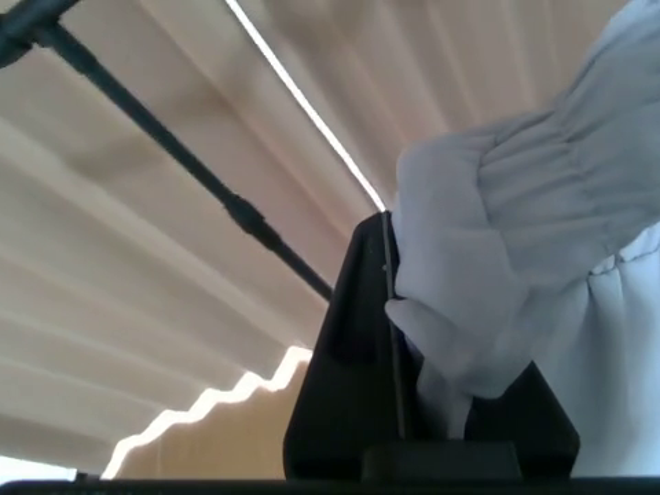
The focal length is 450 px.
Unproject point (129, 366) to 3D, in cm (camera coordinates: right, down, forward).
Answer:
(-52.8, 31.7, 123.5)

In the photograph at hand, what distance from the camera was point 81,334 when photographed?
1098 millimetres

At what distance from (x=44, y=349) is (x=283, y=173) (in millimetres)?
720

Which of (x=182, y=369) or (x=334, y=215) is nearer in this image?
(x=334, y=215)

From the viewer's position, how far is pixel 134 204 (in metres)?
0.869

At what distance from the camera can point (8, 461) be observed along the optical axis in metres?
1.391

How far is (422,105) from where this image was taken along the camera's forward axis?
0.827 metres

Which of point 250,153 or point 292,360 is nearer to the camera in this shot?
point 250,153

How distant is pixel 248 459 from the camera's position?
133.5 cm

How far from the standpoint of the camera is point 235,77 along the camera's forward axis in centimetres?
72.8

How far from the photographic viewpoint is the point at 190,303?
3.695ft

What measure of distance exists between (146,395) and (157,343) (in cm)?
26.4

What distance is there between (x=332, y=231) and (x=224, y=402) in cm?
77.7

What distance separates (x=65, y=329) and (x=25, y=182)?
1.335 feet

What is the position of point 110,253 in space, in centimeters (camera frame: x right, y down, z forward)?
(-44.7, 1.3, 95.8)

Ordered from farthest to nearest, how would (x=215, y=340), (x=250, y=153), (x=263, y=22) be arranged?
(x=215, y=340)
(x=250, y=153)
(x=263, y=22)

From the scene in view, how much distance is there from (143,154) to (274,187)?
9.42 inches

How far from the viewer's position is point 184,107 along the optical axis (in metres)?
0.754

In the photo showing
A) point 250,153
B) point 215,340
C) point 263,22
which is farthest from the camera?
point 215,340

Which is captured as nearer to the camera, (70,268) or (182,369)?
(70,268)

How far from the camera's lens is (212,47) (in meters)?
0.686

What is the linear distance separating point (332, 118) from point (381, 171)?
0.167 m

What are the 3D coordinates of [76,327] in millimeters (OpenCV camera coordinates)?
(-580, 186, 1079)
